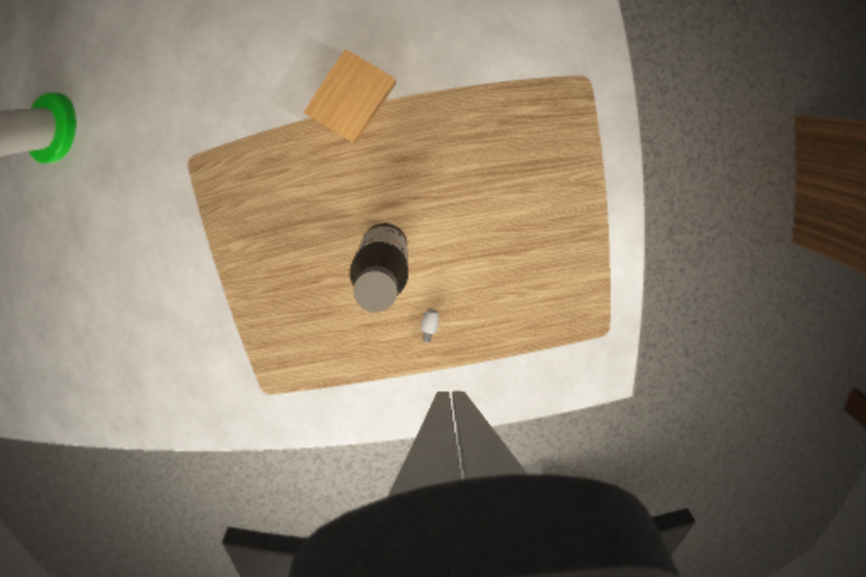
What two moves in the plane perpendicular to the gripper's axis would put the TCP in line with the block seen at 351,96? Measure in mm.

left: 66 millimetres, up: 132 millimetres

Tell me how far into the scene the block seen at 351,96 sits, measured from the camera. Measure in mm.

323 millimetres

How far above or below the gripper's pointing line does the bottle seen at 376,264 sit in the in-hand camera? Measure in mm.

up: 4 millimetres

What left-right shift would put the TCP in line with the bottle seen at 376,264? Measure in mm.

left: 38 millimetres

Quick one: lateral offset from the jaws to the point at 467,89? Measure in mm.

right: 39 millimetres

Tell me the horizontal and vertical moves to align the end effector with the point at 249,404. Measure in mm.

left: 214 millimetres, down: 214 millimetres

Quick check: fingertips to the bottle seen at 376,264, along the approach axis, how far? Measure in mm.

150 millimetres

